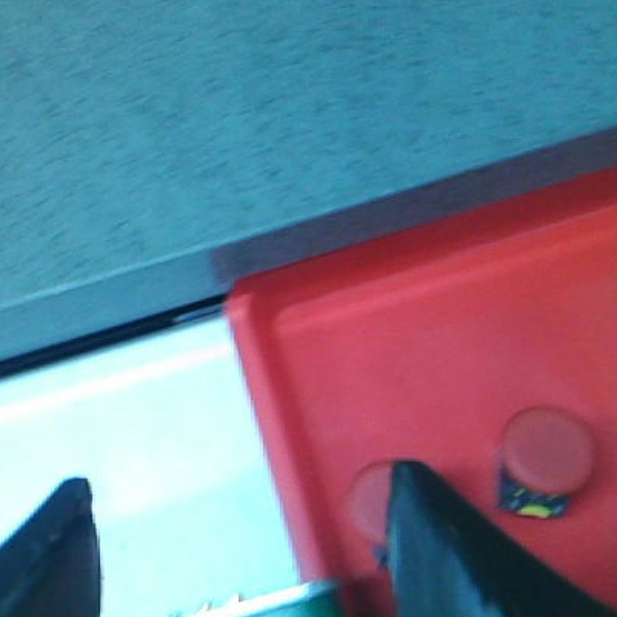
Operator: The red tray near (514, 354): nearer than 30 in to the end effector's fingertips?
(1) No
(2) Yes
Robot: 2
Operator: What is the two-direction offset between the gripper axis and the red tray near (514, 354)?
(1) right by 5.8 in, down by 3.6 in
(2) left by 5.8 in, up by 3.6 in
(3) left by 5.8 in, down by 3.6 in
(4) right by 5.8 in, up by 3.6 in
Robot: 1
